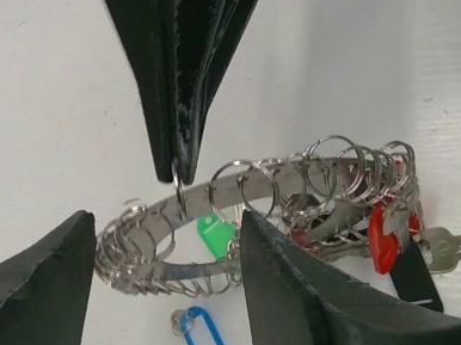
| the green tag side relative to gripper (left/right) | right |
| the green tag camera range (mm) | 318 |
